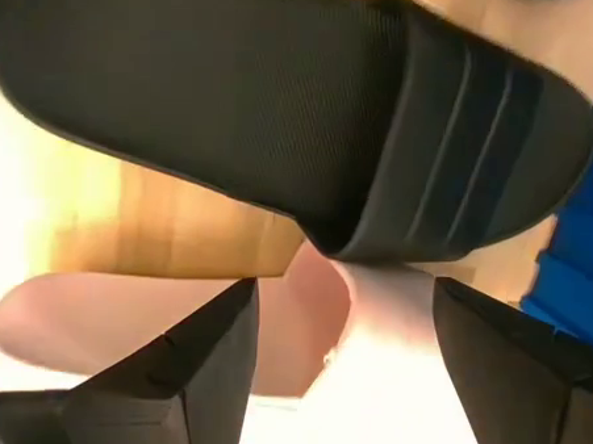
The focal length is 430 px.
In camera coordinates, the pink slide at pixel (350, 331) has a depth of fourteen centimetres.
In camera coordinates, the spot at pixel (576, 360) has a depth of six centimetres.
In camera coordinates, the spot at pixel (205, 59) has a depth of sixteen centimetres.
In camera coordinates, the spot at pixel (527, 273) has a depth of twenty-six centimetres.
